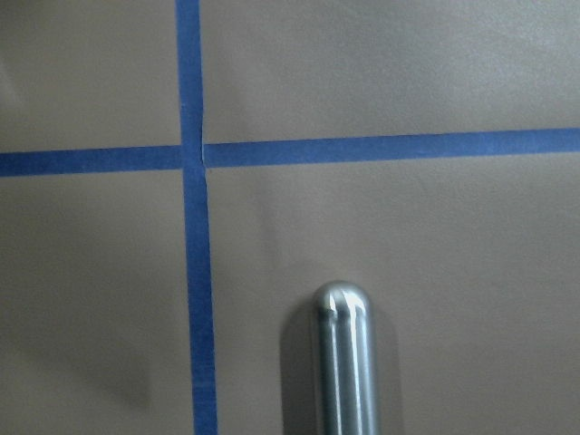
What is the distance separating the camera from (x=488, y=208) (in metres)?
0.17

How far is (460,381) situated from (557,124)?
112 mm

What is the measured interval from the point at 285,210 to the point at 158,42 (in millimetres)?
87

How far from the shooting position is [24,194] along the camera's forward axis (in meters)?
0.17

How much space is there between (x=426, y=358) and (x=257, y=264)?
3.09 inches

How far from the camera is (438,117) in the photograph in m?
0.17

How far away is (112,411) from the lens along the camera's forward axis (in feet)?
0.57

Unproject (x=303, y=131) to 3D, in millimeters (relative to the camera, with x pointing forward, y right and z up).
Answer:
(172, 5, 36)

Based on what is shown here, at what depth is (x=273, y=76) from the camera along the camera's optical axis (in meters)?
0.17

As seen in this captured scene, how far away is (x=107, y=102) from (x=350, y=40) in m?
0.10

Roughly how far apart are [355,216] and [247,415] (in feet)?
0.30

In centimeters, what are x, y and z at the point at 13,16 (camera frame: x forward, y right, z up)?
(17.3, -11.5, 8.4)

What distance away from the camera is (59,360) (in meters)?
0.17

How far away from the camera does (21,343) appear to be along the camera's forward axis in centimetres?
17.3

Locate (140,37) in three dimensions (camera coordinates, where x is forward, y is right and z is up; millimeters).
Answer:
(173, -62, 75)

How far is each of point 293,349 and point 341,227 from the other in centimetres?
5.3

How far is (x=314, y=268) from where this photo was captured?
171mm

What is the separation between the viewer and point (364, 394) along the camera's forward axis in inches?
6.39
